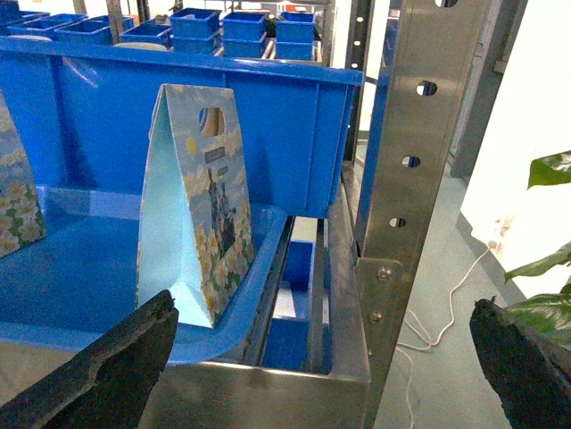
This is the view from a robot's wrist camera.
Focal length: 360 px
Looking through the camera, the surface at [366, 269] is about 30.2 cm away.
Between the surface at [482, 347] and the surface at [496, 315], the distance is 1.0 cm.
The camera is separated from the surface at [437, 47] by 22.1 cm.
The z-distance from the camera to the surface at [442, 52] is 22.2 cm.
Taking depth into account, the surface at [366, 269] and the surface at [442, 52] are 16.9 cm apart.
